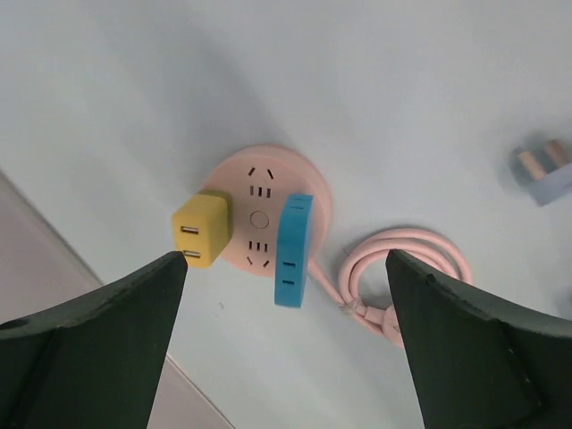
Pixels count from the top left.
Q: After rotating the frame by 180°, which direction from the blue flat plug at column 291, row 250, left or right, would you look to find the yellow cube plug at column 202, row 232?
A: Right.
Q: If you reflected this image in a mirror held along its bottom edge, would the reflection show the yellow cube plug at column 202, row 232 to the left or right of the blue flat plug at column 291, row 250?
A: Left.
